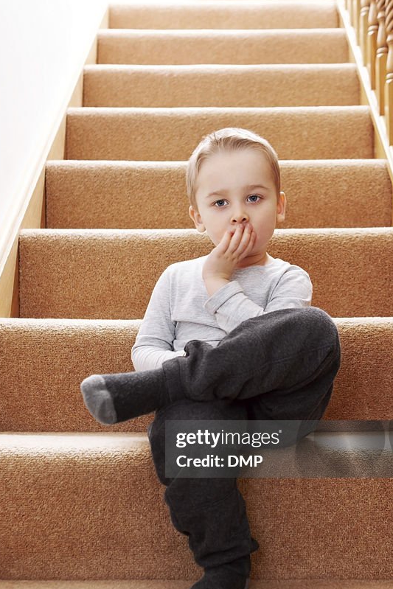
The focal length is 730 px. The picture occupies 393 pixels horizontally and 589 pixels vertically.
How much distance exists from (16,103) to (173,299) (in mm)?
728

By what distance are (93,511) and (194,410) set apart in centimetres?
22

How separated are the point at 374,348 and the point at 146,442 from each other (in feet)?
1.36

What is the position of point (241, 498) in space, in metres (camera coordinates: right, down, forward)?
(0.06, 0.26, 0.91)

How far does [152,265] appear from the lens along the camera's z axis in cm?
144

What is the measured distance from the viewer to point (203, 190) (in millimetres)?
1186

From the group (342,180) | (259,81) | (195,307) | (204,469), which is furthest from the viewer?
(259,81)

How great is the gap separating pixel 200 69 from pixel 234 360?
1480 mm

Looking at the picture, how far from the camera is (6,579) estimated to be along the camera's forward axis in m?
0.98

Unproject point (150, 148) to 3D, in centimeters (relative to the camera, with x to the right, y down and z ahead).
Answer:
(-12, -38, 192)

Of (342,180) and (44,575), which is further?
(342,180)

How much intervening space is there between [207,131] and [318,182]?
37 centimetres

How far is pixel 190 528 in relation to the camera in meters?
0.89

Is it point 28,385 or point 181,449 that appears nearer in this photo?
point 181,449

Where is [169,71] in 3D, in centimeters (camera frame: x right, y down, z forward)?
(-8, -66, 221)

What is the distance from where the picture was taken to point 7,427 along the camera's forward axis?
123cm

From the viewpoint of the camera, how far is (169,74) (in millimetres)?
2202

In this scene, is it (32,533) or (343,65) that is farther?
(343,65)

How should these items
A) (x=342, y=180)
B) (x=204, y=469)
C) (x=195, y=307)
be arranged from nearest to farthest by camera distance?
(x=204, y=469)
(x=195, y=307)
(x=342, y=180)

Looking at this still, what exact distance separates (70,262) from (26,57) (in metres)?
0.57

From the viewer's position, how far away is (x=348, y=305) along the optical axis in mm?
1419

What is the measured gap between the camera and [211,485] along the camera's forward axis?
0.88 meters

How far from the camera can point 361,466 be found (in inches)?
39.2
